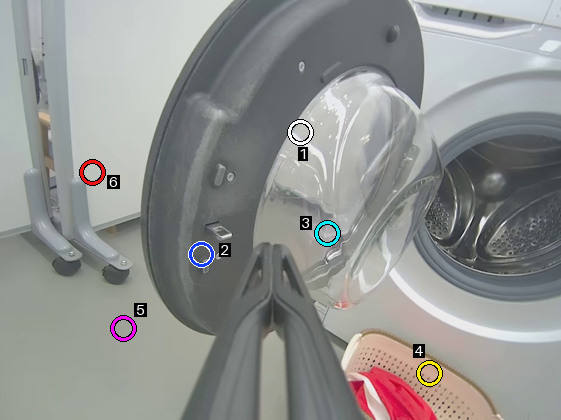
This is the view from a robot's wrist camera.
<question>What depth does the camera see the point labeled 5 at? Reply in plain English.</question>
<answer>The depth of the point labeled 5 is 62.1 cm.</answer>
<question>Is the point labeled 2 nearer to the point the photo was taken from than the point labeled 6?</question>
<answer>Yep.</answer>
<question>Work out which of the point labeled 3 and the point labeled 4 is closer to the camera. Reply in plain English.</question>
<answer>From the camera's viewpoint, the closer of the point labeled 3 and the point labeled 4 is the point labeled 3.</answer>
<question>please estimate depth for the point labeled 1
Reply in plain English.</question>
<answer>Seen from the camera, the point labeled 1 lies at a depth of 24.6 cm.</answer>
